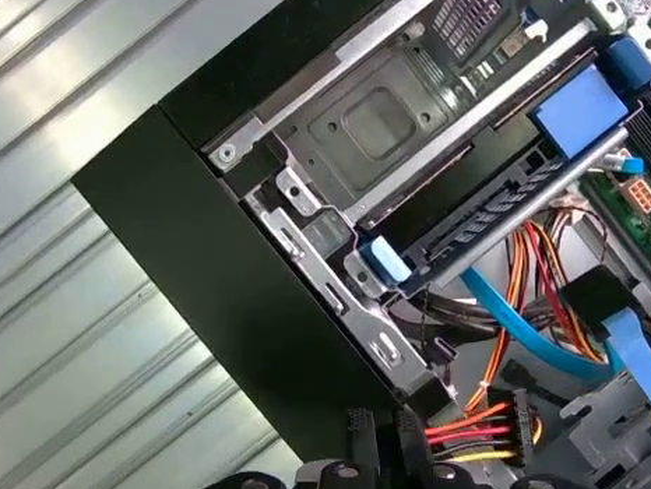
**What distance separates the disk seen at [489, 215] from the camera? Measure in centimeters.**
The depth is 19.6 centimetres.

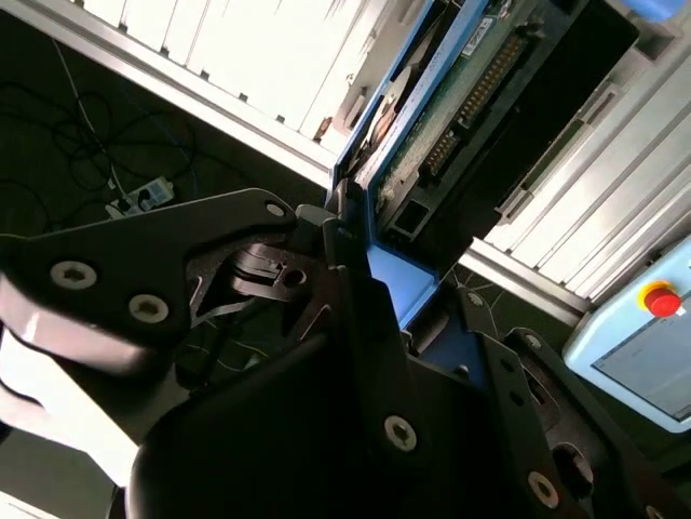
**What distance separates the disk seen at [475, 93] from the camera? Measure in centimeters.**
The depth is 11.7 centimetres.

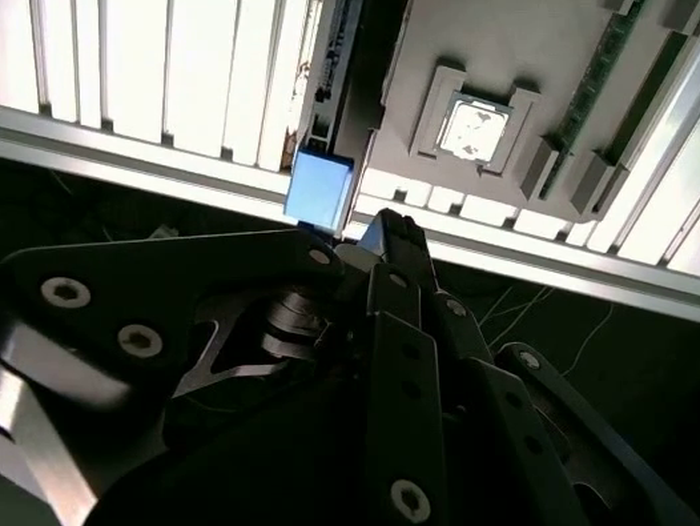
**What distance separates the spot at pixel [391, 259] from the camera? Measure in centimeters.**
The depth is 14.1 centimetres.

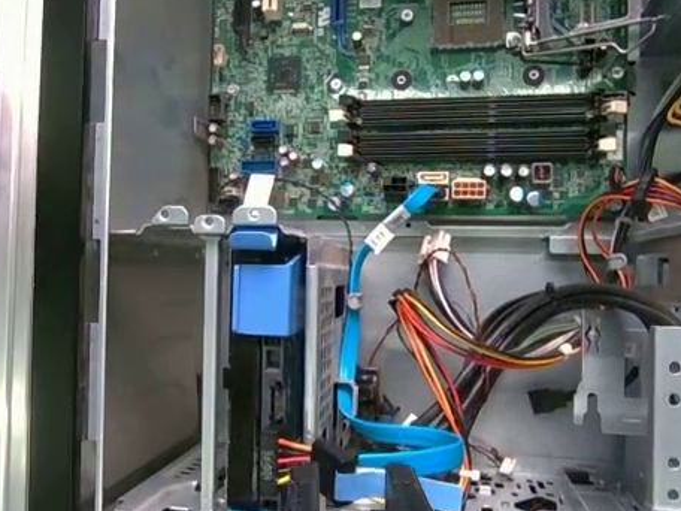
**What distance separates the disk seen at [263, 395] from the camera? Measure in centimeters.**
The depth is 22.7 centimetres.

